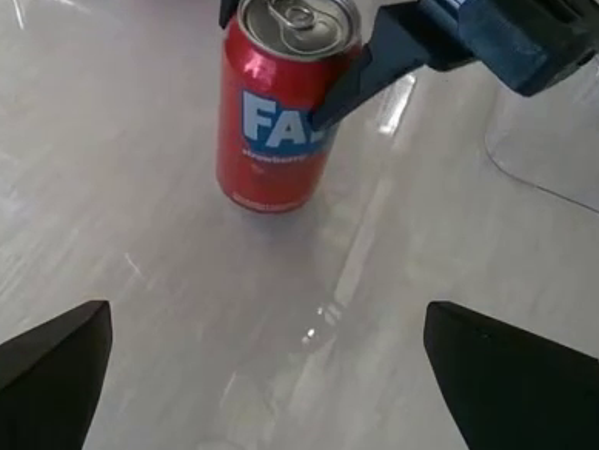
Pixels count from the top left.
The gripper tips — how far from the can near (293, 28)? (Unit: centimetres) Roughly is fine. Say it as you would aloud.
Fifteen centimetres.

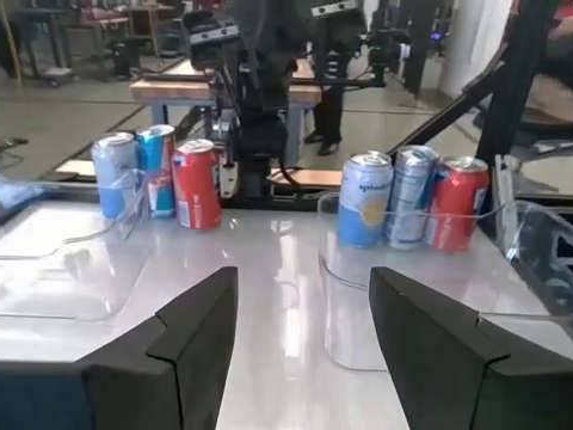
The gripper tips — how far from the silver can near (417, 163)? (Unit: centimetres) Roughly is fine. Say it as you would aloud.
Forty-two centimetres.

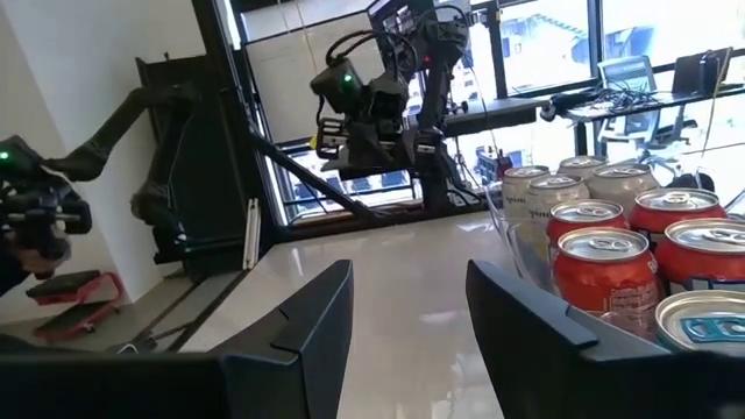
The gripper tips — how far from the can near (700, 315)? (Unit: centimetres) Roughly is fine. Say it as you would aloud.
Fourteen centimetres.

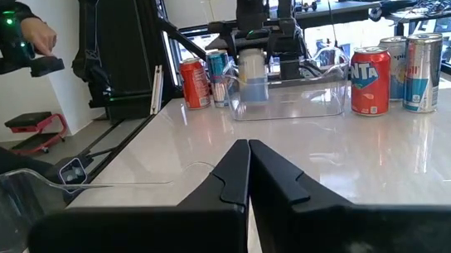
The gripper tips — how far from the red soda can near (370, 59)? (Unit: centimetres) Roughly is fine. Say it as you would aloud.
Forty-four centimetres.

